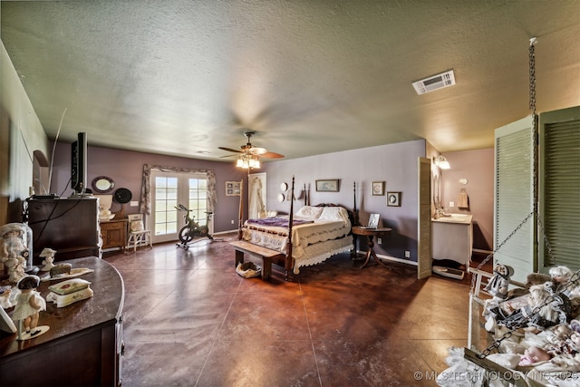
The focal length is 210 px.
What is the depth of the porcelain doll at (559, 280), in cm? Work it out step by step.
Endpoints: (562, 265), (563, 291)
Actual span ≈ 14.9 cm
Span in pixels = √((563 - 562)² + (291 - 265)²) = 26 px
Depth = focal length · actual span / span in pixels = 210 · 14.9 / 26 = 120.3 cm
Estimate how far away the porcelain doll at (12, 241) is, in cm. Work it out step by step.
Endpoints: (14, 228), (14, 258)
Actual span ≈ 17.5 cm
Span in pixels = 258 - 228 = 30 px
Depth = focal length · actual span / span in pixels = 210 · 17.5 / 30 = 122.5 cm
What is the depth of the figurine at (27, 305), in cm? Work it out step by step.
Endpoints: (35, 275), (26, 333)
Actual span ≈ 23.5 cm
Span in pixels = √((35 - 26)² + (333 - 275)²) = 59 px
Depth = focal length · actual span / span in pixels = 210 · 23.5 / 59 = 83.6 cm
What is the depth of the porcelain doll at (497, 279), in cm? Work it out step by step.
Endpoints: (503, 264), (494, 297)
Actual span ≈ 23.9 cm
Span in pixels = √((503 - 494)² + (297 - 264)²) = 34 px
Depth = focal length · actual span / span in pixels = 210 · 23.9 / 34 = 147.6 cm
